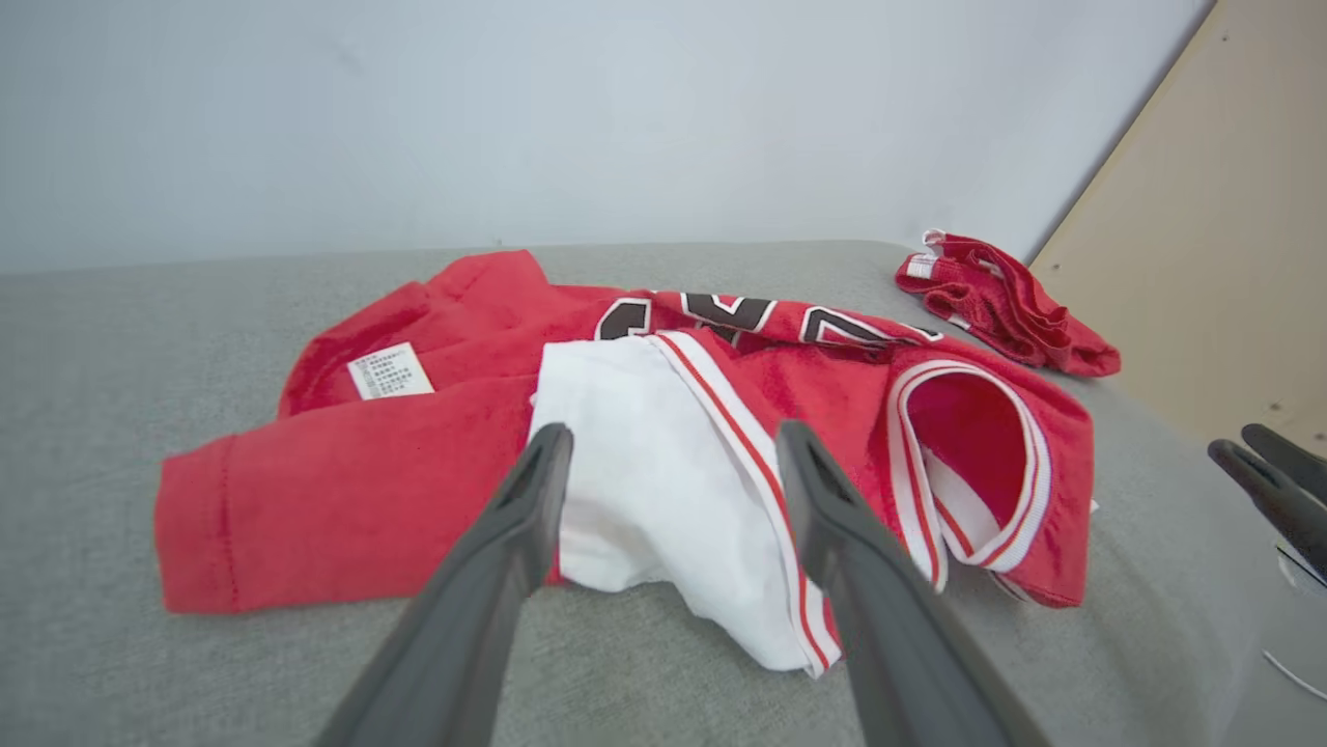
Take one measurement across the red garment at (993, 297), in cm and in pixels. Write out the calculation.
True size ≈ 20.1 cm
Endpoints: (918, 253), (1118, 370)
Size in the image = √((1118 − 918)² + (370 − 253)²) = 232 px
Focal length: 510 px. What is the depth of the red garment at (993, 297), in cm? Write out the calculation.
Depth = focal length × true size ÷ size in the image = 510 × 20.1 ÷ 232 = 44.2 cm
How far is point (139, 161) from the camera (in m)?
0.390
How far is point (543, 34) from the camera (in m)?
0.478
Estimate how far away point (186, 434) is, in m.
0.201
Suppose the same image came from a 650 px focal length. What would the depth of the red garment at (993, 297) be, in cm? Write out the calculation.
Depth = focal length × true size ÷ size in the image = 650 × 20.1 ÷ 232 = 56.3 cm
